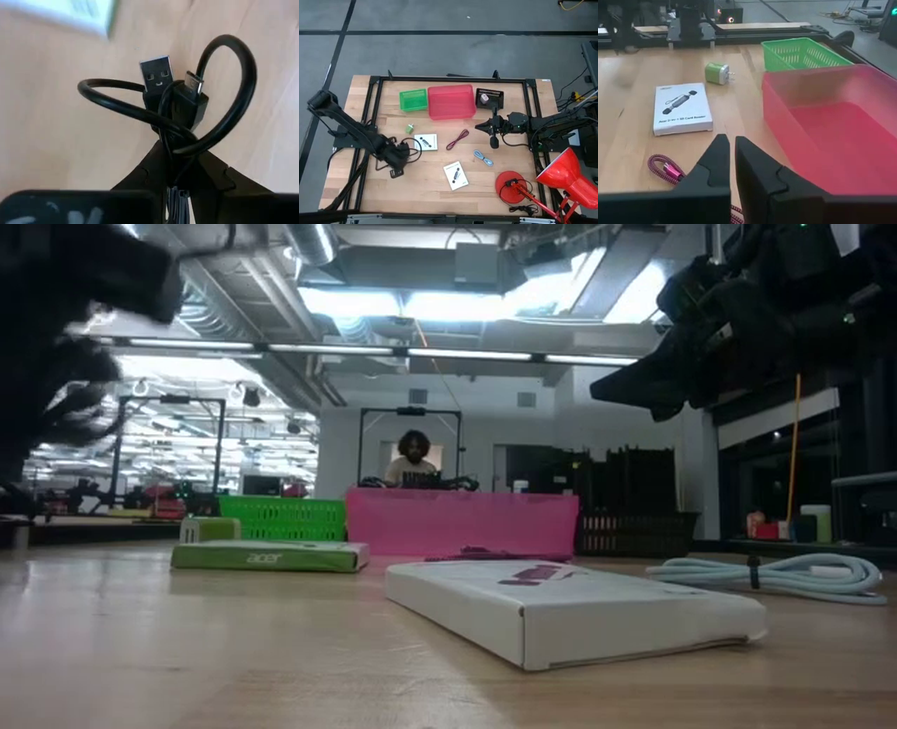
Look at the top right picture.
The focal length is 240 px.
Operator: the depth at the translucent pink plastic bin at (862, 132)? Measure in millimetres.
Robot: approximately 366 millimetres
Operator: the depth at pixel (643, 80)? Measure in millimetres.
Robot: approximately 446 millimetres
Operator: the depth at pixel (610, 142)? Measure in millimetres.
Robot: approximately 303 millimetres
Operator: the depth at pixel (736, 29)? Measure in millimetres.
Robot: approximately 686 millimetres
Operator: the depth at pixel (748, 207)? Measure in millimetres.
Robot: approximately 81 millimetres
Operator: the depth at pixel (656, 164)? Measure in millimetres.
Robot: approximately 276 millimetres
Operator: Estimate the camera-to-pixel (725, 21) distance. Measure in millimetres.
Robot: approximately 2535 millimetres
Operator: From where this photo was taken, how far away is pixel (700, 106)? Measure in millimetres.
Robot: approximately 364 millimetres
